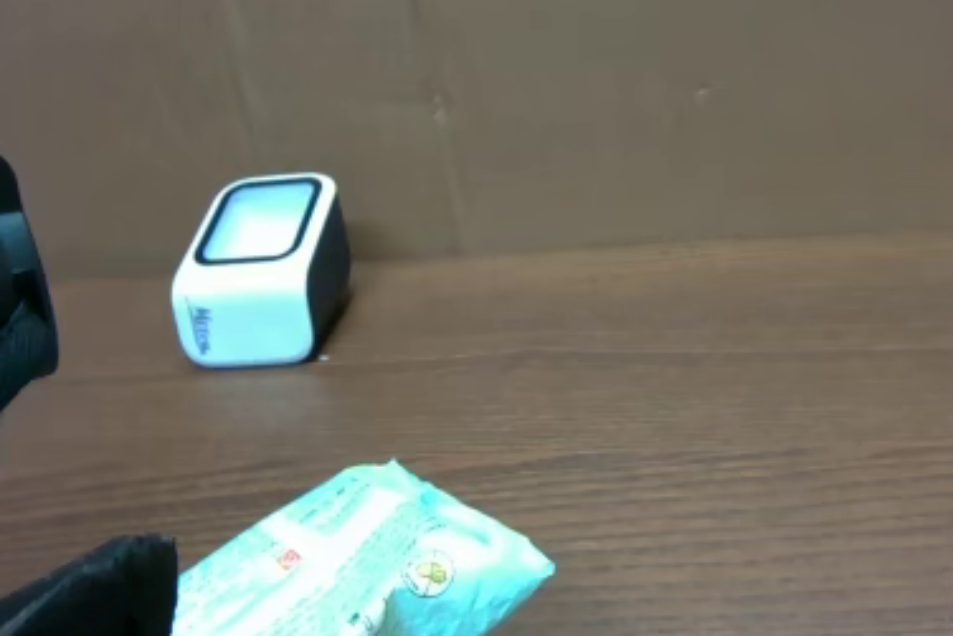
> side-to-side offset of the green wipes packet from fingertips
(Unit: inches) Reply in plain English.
Best guess: 2.0 inches left.
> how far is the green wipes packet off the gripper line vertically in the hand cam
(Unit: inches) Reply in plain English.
Looks like 3.0 inches down.
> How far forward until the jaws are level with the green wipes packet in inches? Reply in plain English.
About 3.0 inches, forward only.
